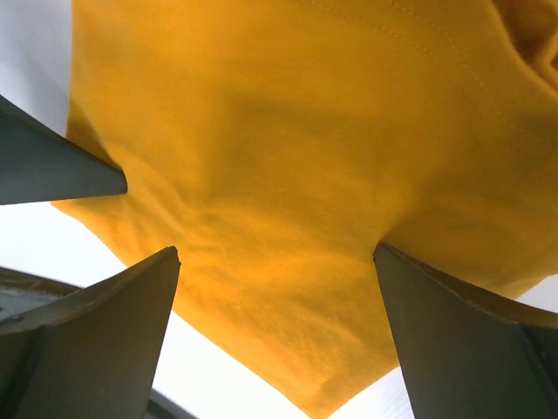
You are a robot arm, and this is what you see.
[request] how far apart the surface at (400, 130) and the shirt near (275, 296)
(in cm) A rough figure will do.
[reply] 11 cm
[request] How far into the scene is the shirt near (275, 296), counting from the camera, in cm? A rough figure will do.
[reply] 20 cm
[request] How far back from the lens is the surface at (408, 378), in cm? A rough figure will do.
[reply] 11 cm
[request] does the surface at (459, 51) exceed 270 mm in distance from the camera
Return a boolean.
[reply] false
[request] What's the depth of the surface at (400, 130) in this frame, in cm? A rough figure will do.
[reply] 14 cm
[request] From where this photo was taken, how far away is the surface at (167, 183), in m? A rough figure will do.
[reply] 0.20 m
